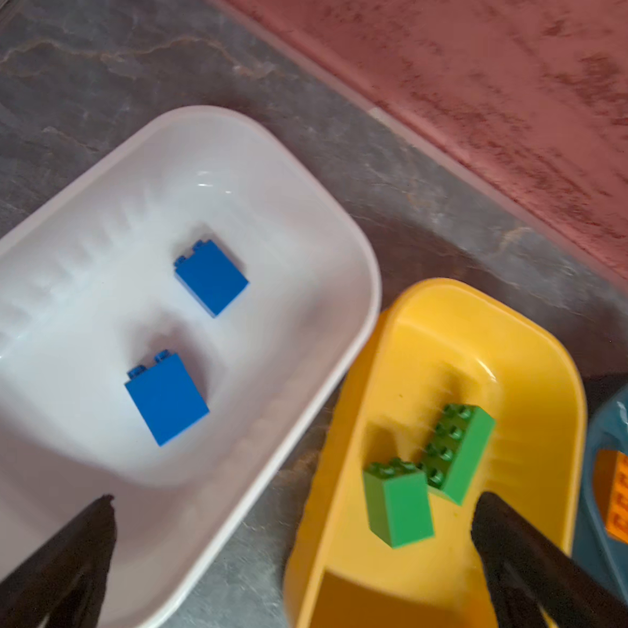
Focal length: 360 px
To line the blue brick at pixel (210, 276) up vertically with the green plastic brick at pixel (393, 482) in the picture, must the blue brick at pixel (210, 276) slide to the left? no
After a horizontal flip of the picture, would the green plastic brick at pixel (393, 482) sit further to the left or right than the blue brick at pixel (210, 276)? left
